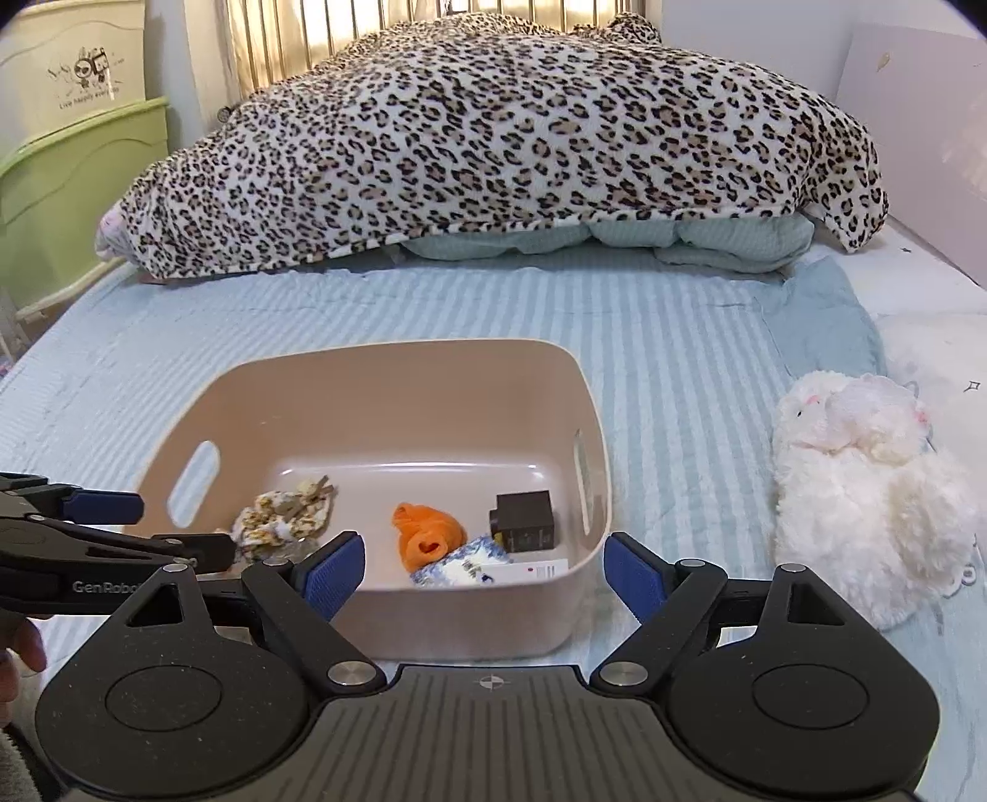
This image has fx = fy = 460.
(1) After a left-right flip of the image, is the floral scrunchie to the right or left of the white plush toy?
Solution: right
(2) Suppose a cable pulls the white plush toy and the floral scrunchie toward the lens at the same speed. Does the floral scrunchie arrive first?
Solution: no
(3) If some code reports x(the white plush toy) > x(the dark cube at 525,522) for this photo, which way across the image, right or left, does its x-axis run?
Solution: right
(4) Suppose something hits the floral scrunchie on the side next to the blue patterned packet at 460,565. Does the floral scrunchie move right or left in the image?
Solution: left
